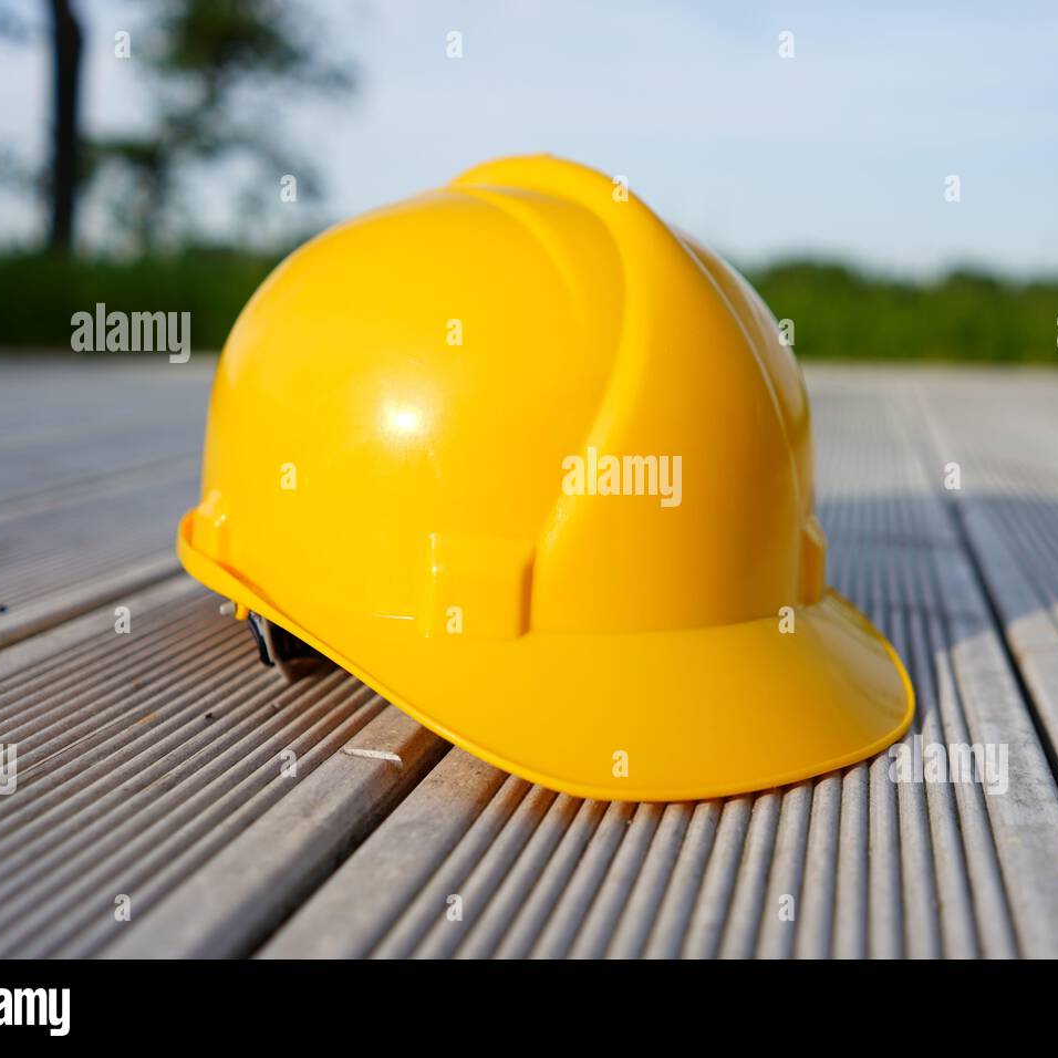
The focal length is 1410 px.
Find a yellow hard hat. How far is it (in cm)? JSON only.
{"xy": [540, 491], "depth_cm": 47.7}
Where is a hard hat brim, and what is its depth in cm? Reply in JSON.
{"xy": [626, 691], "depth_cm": 47.0}
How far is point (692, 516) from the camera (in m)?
0.49
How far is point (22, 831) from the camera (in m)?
0.42
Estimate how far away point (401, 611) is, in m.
0.49
